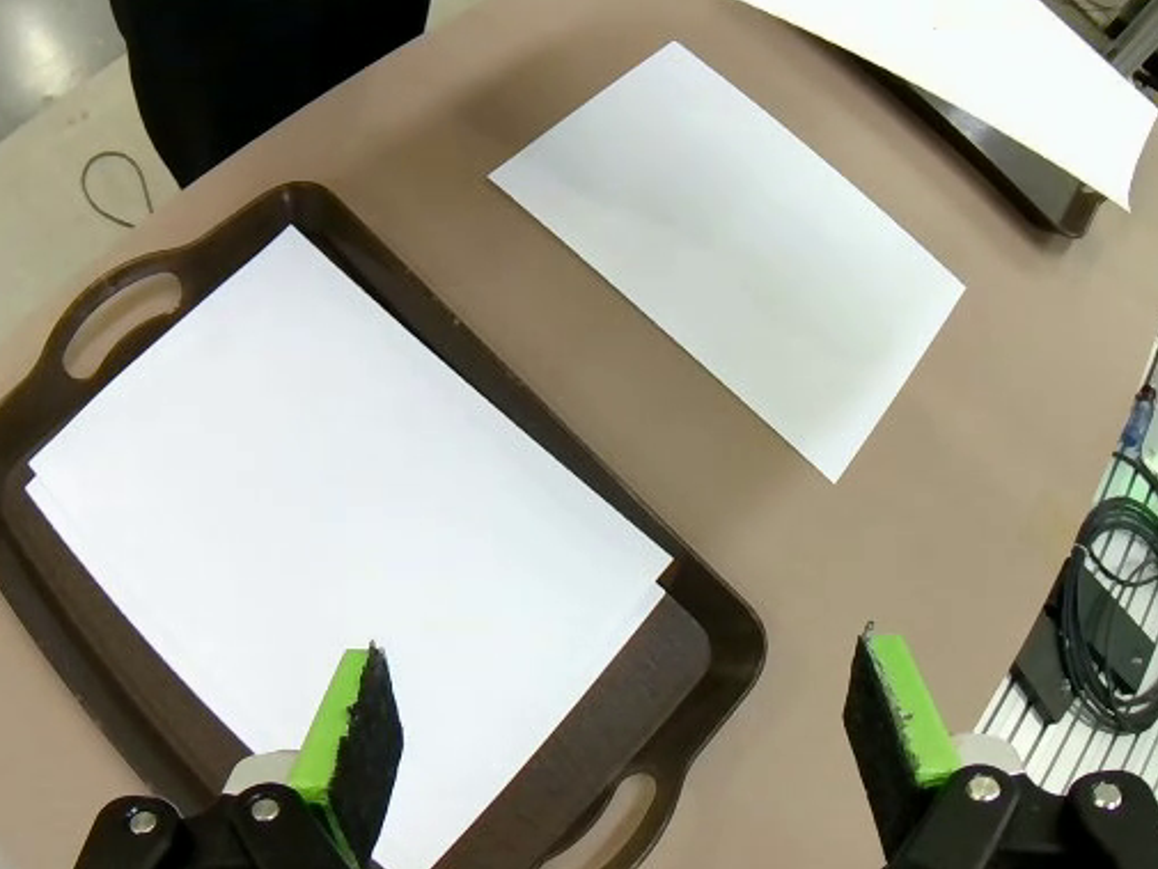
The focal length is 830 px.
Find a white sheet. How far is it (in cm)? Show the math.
Pixel: (686, 196)
Edge pixels: (585, 104), (900, 384)
Apparent size = √((900 - 585)² + (384 - 104)²) = 421 px
Actual size ≈ 29.4 cm
Depth = focal length · actual size / apparent size = 830 · 29.4 / 421 = 58.0 cm
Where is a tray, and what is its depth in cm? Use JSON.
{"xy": [666, 693], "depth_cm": 42.8}
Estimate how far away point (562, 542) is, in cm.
44.4
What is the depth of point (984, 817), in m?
0.083
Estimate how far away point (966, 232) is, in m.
0.612
